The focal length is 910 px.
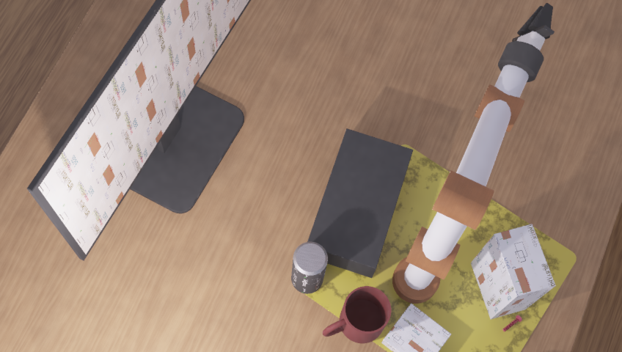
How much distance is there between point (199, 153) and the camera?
1575 millimetres

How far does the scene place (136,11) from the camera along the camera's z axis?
1676 millimetres

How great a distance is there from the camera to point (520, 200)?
1.581 meters

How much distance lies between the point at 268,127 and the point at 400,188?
0.867ft

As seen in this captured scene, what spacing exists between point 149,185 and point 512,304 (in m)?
0.627

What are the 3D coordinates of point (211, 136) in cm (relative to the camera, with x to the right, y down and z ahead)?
(-17.2, -6.8, 158.6)

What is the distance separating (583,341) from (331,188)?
3.897ft

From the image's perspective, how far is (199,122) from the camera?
1.595 metres

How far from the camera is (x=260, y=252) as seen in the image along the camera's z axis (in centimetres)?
152.9

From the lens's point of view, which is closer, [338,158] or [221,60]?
[338,158]

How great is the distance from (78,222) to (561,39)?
3.090 ft

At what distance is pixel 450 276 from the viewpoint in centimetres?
152.6

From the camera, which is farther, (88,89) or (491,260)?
(88,89)

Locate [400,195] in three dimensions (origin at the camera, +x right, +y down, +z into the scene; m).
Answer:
(0.153, 0.033, 1.572)

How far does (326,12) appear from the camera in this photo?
1.692 metres

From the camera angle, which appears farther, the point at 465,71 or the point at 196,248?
the point at 465,71

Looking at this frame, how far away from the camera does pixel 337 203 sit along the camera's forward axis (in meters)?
1.493
